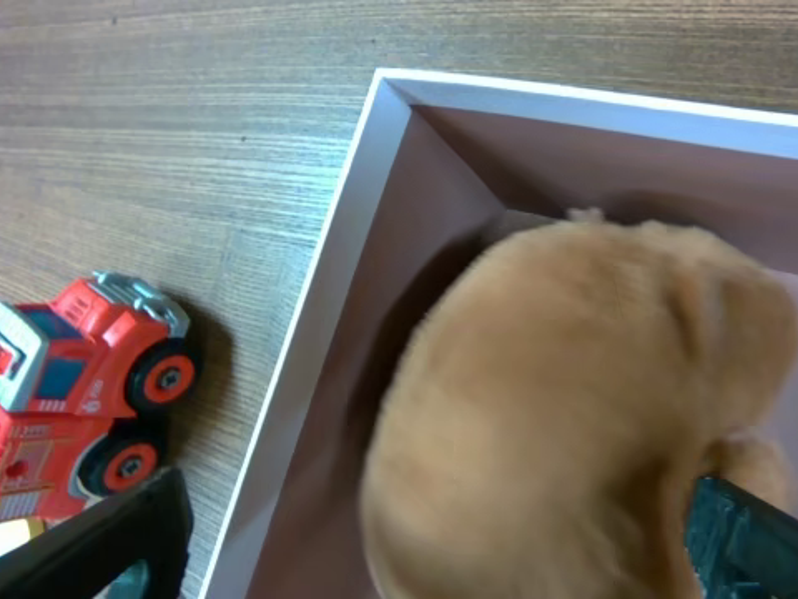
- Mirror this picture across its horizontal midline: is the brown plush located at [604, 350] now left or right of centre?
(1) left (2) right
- 2
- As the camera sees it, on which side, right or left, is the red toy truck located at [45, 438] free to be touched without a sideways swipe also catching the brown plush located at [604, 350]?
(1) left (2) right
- 1
